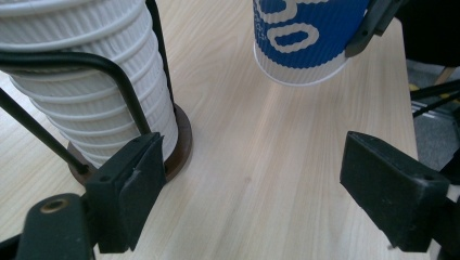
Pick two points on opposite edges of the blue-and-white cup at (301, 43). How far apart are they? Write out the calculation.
True size ~ 5.6 cm
Edge pixels: (255, 43), (346, 43)
Size in pixels = 346 - 255 = 91 px
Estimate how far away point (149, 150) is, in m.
0.084
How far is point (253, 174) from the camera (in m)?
0.208
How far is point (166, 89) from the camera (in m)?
0.171
